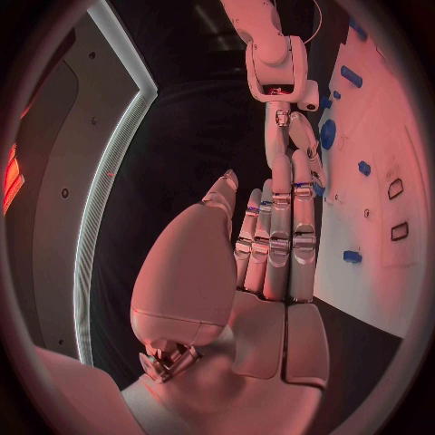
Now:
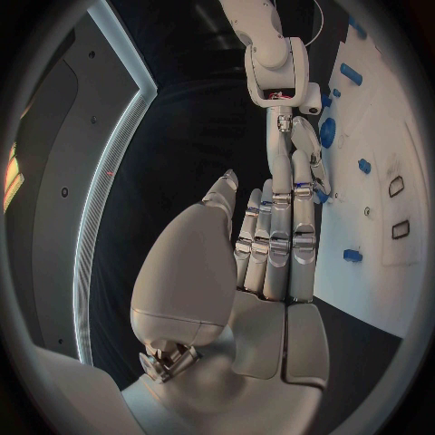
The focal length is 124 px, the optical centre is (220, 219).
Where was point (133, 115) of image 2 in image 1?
[133, 116]
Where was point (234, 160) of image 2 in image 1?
[233, 161]
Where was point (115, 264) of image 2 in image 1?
[115, 264]
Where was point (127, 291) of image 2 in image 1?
[127, 292]
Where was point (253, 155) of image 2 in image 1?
[252, 156]
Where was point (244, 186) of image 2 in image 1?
[243, 186]
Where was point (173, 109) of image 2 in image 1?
[173, 110]
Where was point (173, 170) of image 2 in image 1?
[173, 171]
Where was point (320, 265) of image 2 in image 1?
[320, 266]
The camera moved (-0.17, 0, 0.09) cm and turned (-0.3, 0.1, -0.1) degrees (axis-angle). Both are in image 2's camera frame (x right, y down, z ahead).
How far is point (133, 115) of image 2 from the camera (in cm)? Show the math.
Match in image 1: (133, 116)
Lens distortion: too large to triangulate
Depth: about 89.9 cm
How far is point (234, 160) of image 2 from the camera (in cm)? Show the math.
Match in image 1: (233, 161)
Lens distortion: too large to triangulate
Depth: about 60.7 cm
